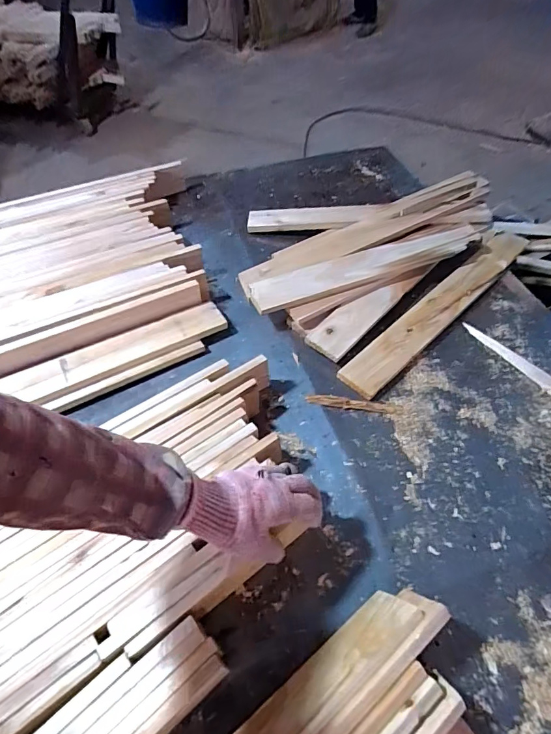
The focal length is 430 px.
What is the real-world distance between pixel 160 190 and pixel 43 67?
6.334 feet

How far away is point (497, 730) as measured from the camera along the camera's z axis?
436 mm

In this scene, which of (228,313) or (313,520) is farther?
(228,313)

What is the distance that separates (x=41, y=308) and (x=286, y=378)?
16.40 inches

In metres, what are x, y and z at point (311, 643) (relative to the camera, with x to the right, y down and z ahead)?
(0.040, 0.306, 0.473)

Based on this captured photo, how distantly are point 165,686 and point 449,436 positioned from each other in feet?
1.562

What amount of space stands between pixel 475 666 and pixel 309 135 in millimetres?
2439

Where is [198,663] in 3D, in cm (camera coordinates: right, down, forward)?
(-7.4, 28.6, 41.3)

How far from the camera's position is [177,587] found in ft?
1.487

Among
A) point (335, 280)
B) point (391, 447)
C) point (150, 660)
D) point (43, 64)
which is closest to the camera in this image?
point (150, 660)

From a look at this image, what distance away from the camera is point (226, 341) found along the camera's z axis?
73.8cm

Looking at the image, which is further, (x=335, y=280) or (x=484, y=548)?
(x=335, y=280)

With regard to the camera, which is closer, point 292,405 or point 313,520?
point 313,520

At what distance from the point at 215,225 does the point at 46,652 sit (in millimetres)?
799

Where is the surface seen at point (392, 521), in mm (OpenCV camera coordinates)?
(153, 202, 559)

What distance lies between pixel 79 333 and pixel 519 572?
70.6cm

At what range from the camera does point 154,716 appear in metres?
0.388

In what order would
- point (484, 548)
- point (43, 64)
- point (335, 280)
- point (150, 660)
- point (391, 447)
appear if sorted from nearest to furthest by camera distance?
point (150, 660) < point (484, 548) < point (391, 447) < point (335, 280) < point (43, 64)

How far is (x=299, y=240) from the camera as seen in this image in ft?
2.890

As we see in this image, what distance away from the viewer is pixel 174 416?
1.899 ft

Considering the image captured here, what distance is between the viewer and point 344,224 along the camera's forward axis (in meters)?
0.867

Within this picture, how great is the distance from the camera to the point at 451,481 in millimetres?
596

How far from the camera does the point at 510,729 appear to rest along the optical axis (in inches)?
17.20
